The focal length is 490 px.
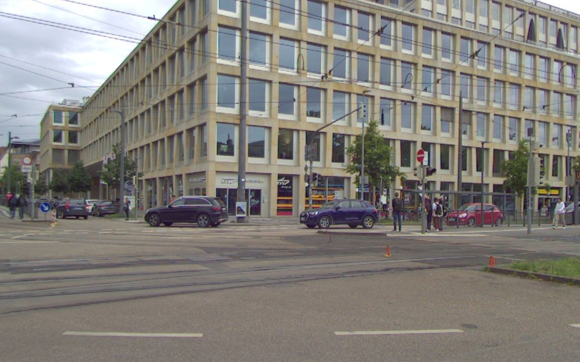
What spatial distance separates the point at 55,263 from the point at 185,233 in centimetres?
881

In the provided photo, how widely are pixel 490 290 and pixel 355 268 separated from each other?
114 inches

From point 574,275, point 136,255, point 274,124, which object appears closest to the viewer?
point 574,275

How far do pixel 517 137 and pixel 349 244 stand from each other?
3873cm

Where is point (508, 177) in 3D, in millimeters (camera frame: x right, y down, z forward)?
(20448, -281, 47272)

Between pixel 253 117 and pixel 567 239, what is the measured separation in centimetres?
2591

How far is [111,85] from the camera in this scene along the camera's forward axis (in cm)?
7127

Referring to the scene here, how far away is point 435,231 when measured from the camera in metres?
22.6

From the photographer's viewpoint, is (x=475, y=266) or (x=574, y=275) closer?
(x=574, y=275)

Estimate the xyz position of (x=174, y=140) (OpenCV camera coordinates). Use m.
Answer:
(-10.71, -3.58, 45.25)

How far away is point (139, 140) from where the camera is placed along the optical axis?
5574 cm

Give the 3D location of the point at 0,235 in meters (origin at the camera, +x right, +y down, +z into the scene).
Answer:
(-9.97, 1.80, 16.51)

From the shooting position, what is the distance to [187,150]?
42941 mm

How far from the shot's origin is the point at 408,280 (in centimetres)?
882

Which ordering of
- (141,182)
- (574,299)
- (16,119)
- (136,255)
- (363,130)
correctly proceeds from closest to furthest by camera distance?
(574,299), (136,255), (16,119), (363,130), (141,182)

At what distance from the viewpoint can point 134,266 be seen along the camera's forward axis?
9.86m

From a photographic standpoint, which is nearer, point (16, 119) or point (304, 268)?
point (304, 268)

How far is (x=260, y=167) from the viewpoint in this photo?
40495mm

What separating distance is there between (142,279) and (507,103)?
57.1 m

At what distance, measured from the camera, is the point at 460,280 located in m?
8.88

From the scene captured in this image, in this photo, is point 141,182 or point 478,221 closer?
point 478,221

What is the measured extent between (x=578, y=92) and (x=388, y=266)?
6531 cm

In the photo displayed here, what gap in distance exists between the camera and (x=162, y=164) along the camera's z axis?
163 feet
